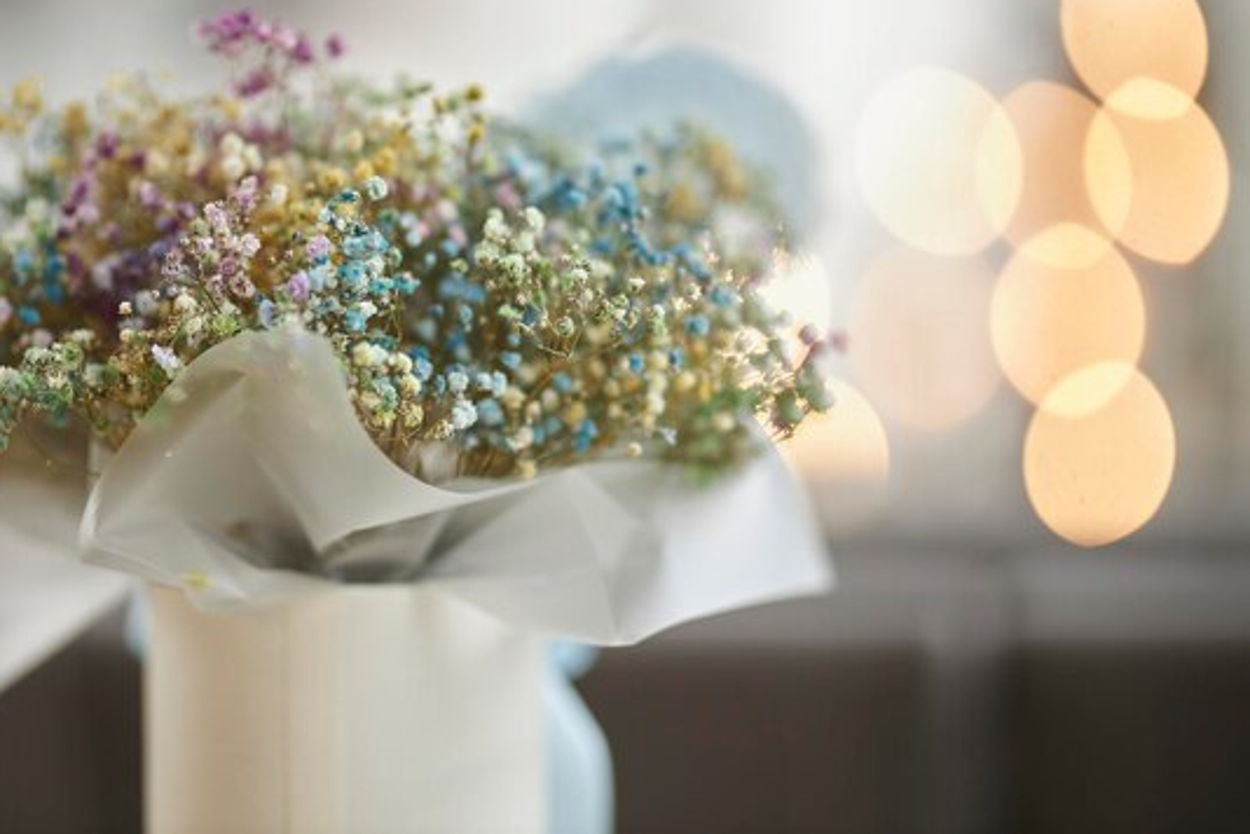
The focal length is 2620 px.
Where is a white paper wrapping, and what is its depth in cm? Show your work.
Position in the image: (495, 549)
Edge pixels: (108, 465), (825, 570)
Size in pixels = sqrt((825 - 108)**2 + (570 - 465)**2) = 725 px
True size ~ 19.0 cm
Depth = focal length * true size / size in pixels = 2620 * 19.0 / 725 = 68.7 cm
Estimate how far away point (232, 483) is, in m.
0.67
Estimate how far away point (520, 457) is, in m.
0.68
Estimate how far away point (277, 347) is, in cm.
61.6
